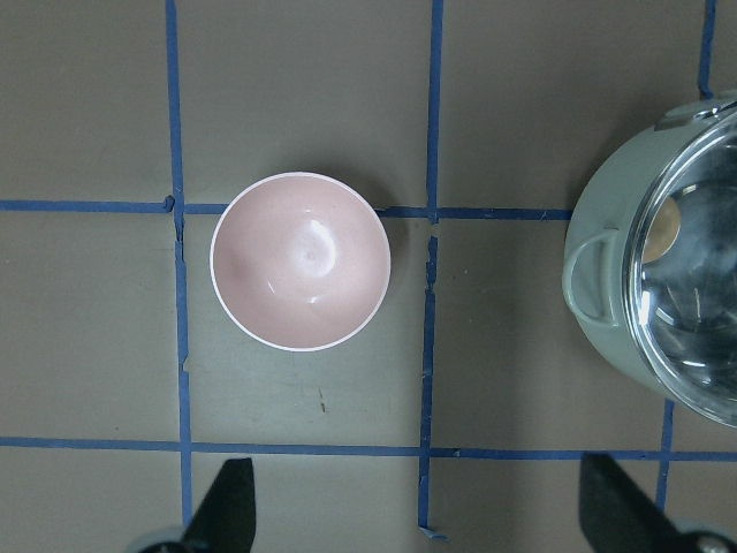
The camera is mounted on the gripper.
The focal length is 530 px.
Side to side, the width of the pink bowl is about 5.8 in.
